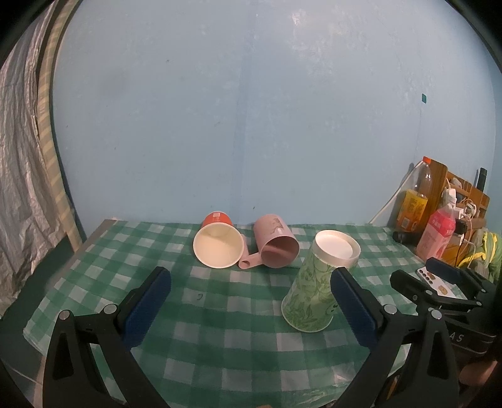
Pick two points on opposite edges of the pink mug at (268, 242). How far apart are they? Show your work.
Real size ≈ 10.4 cm
Edges: (267, 214), (269, 266)
Size in pixels = √((269 - 267)² + (266 - 214)²) = 52 px
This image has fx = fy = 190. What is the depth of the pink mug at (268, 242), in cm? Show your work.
Depth = focal length · real size / size in pixels = 190 · 10.4 / 52 = 38.0 cm
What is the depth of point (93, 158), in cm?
36.3
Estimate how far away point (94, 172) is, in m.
0.38
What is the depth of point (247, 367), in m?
0.18
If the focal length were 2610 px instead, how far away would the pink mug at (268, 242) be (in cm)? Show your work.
Depth = focal length · real size / size in pixels = 2610 · 10.4 / 52 = 522.0 cm
